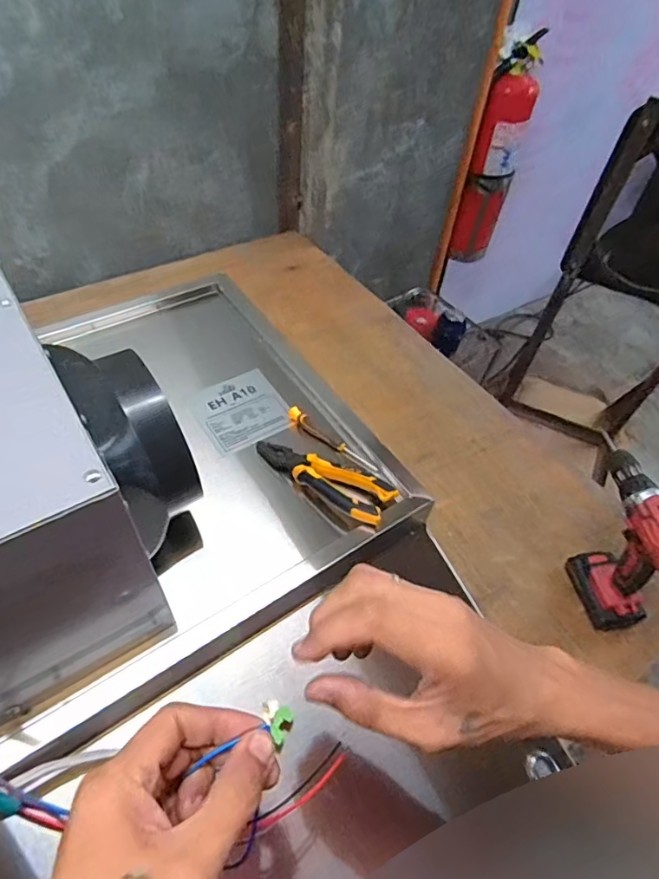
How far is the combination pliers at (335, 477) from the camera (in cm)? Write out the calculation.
Edge pixels: (256, 444), (395, 503)
Physical span across the line of sight ≈ 16.2 cm
Apparent span = √((395 − 256)² + (503 − 444)²) = 151 px
Focal length ≈ 520 px
Distance from the camera = focal length × physical span / apparent span = 520 × 16.2 / 151 = 55.8 cm
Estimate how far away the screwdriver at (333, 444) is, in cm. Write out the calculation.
Edge pixels: (288, 409), (378, 476)
Physical span across the line of sight ≈ 13.0 cm
Apparent span = √((378 − 288)² + (476 − 409)²) = 112 px
Distance from the camera = focal length × physical span / apparent span = 520 × 13.0 / 112 = 60.4 cm
